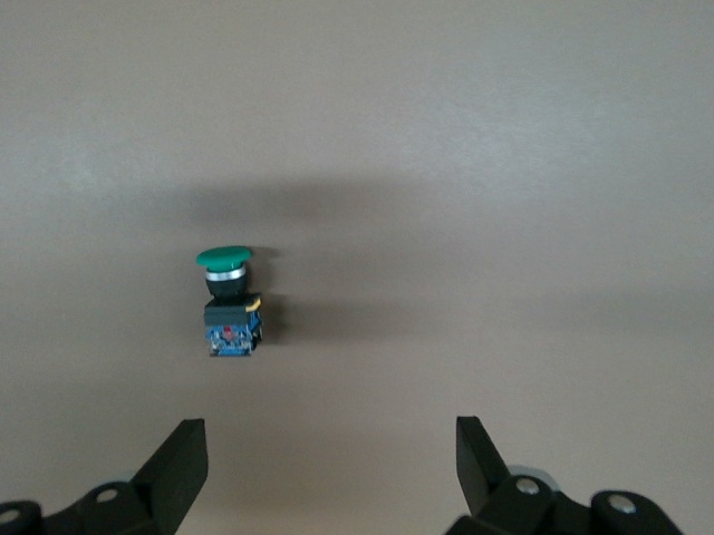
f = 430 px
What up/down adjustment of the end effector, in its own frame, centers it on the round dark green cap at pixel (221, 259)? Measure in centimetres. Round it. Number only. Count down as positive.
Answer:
-5
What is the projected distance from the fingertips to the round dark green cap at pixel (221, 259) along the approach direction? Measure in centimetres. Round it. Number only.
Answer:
15
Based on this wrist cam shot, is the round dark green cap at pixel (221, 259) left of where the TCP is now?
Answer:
yes
